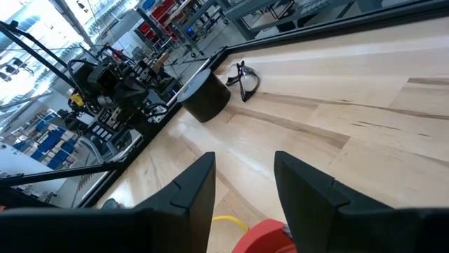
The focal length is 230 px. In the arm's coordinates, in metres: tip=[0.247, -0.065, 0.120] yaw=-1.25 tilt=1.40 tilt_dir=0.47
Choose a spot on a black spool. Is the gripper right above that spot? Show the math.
Black spool: pixel (205, 97)
Going straight down, the gripper lands: below the image
Gap right in the image: about -0.132 m
Gap up in the image: about 0.360 m
Image right, in the arm's axes = (cos(yaw), sin(yaw)) = (cos(-1.25), sin(-1.25)) = (0.315, -0.949)
Image up, in the arm's axes = (-sin(yaw), cos(yaw)) = (0.949, 0.315)
Move = gap right * image right + gap up * image up = -0.132 * (0.315, -0.949) + 0.360 * (0.949, 0.315) = (0.300, 0.239) m
Target = tip + move = (0.247, -0.065) + (0.300, 0.239) = (0.547, 0.174) m
Length of the move = sqrt(0.300^2 + 0.239^2) = 0.384 m
Lined up (within 0.02 m)? 0.384 >= 0.02, so no
